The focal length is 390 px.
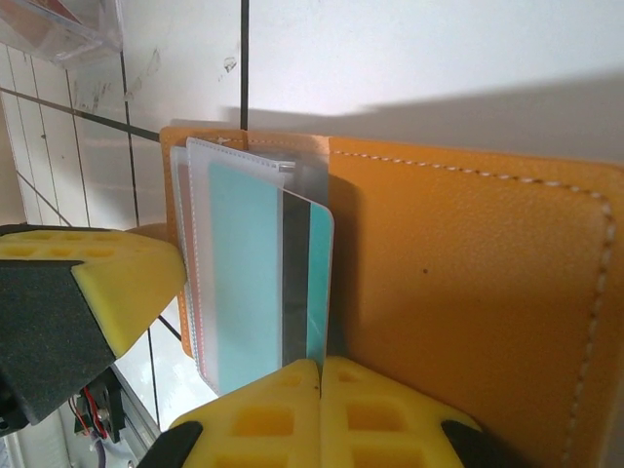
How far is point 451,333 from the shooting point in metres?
0.07

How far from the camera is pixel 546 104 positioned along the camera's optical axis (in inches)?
2.42

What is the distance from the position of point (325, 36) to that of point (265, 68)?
0.94 inches

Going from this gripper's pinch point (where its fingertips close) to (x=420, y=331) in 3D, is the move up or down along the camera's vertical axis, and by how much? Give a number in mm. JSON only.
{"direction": "up", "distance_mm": 17}

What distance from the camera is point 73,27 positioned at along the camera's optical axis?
17.1cm

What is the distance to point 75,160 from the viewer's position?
0.27m

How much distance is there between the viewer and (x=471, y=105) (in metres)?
0.07

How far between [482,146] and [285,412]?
0.197 feet

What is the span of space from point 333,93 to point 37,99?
342 millimetres

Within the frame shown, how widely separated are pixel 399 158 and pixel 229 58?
0.08m

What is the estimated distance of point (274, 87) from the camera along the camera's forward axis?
107mm

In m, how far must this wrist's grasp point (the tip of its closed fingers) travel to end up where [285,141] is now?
0.06

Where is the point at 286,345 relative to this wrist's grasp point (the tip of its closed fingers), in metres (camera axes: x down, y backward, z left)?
(-0.007, -0.005, 0.009)

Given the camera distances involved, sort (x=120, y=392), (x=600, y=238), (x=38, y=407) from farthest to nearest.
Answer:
1. (x=120, y=392)
2. (x=38, y=407)
3. (x=600, y=238)

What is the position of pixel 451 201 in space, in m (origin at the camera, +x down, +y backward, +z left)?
(-0.006, -0.062, -0.023)

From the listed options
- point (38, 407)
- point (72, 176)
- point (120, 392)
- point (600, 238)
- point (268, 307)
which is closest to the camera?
point (600, 238)

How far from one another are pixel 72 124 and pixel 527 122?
28.7cm

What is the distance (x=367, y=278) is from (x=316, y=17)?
0.207ft

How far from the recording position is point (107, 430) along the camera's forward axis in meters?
0.34

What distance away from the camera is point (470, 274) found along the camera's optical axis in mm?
62

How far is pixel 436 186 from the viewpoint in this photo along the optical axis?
6.3cm

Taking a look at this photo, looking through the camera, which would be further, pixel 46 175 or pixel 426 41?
pixel 46 175

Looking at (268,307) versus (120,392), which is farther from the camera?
(120,392)

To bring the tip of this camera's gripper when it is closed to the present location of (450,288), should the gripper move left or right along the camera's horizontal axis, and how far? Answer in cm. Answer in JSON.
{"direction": "right", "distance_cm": 2.1}

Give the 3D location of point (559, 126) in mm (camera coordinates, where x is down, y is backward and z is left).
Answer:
(-18, -61, -39)

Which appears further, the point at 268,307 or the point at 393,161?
the point at 268,307

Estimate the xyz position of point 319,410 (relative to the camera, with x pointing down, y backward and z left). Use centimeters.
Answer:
(3.0, -6.6, -0.1)
